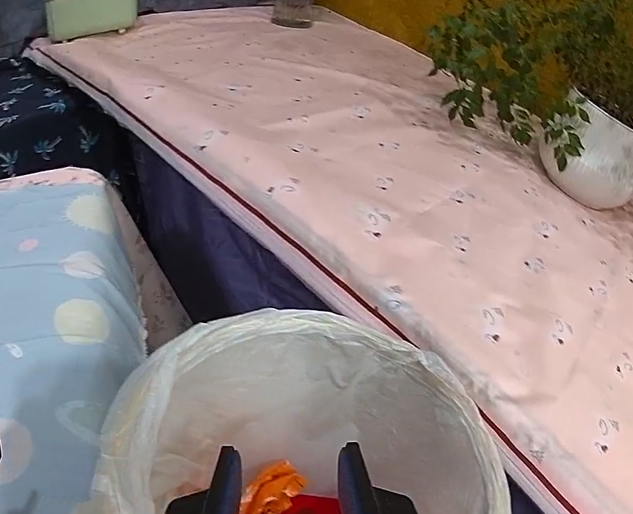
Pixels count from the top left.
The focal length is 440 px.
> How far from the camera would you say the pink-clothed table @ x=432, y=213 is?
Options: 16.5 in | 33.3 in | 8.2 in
16.5 in
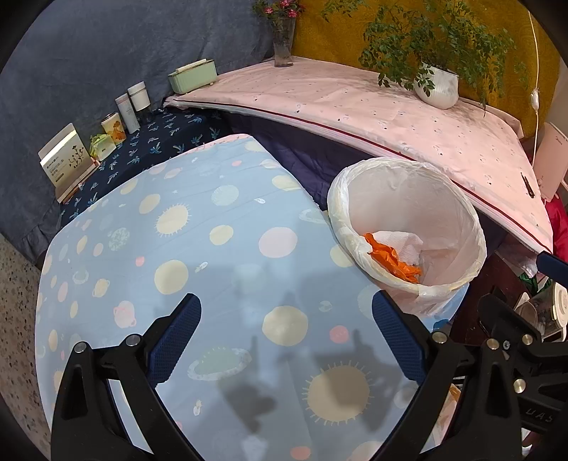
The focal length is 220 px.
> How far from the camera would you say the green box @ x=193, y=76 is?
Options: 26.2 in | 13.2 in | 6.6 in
26.2 in
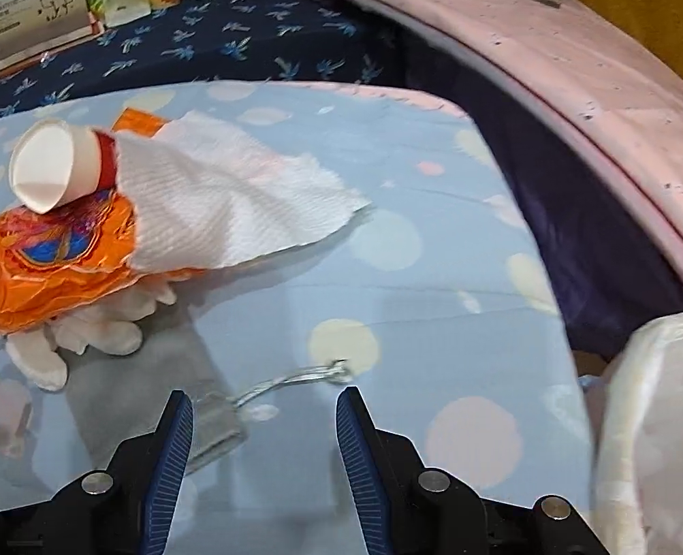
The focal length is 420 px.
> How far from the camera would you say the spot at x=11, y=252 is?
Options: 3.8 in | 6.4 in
6.4 in
